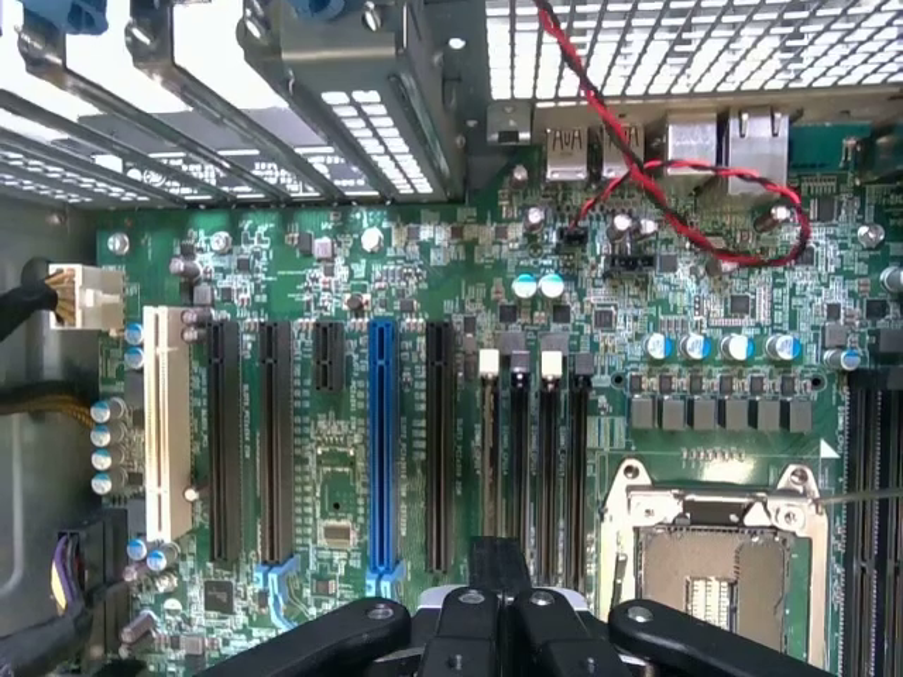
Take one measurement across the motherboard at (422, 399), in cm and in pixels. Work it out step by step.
Real size: about 27.2 cm
Edges: (107, 400), (854, 398)
Size in the image = sqrt((854 - 107)^2 + (400 - 398)^2) = 747 px
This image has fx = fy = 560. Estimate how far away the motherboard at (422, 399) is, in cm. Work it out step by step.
Depth = focal length * real size / size in the image = 560 * 27.2 / 747 = 20.4 cm
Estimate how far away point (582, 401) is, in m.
0.193
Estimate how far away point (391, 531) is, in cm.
19.8
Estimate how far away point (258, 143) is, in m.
0.139
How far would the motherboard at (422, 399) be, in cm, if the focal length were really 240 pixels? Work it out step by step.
Depth = focal length * real size / size in the image = 240 * 27.2 / 747 = 8.7 cm
